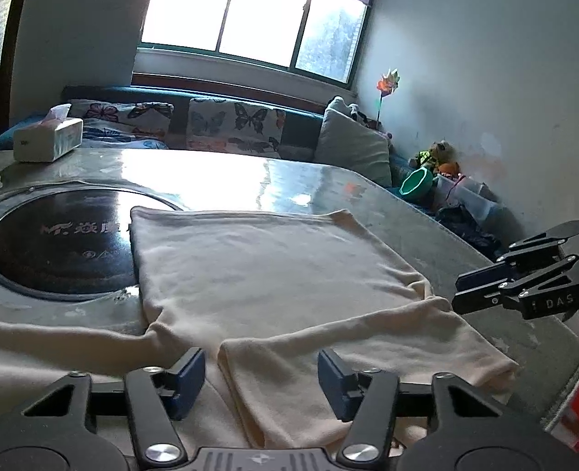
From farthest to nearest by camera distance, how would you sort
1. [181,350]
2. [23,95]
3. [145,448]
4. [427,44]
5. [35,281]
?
1. [427,44]
2. [23,95]
3. [35,281]
4. [181,350]
5. [145,448]

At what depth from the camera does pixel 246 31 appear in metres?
2.567

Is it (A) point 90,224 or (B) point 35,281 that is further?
(A) point 90,224

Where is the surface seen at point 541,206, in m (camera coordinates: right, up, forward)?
(1.537, 0.222, 1.635)

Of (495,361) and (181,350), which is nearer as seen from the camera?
(181,350)

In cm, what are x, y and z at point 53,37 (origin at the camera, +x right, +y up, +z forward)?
(-132.5, 122.3, 136.3)

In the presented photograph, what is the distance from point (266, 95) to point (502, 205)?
1.891 metres

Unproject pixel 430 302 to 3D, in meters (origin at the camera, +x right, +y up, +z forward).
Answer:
(0.128, -0.057, 0.281)

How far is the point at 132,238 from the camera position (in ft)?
0.969

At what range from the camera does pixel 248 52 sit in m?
2.668

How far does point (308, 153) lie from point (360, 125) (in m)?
0.458

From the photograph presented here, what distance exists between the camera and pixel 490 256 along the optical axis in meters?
1.535

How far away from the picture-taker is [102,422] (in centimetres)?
12.9

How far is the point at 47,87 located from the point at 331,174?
182.7cm

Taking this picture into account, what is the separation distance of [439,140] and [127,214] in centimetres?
249.5

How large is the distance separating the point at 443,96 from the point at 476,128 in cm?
39.4

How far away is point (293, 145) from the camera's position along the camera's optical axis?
7.298 feet

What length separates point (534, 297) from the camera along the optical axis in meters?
0.189

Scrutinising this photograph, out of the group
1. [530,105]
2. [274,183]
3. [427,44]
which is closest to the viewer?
[274,183]

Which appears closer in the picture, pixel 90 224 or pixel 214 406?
pixel 214 406

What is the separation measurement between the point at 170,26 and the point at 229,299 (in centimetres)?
284.8

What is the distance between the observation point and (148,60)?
2.206 m

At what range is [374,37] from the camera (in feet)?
9.337
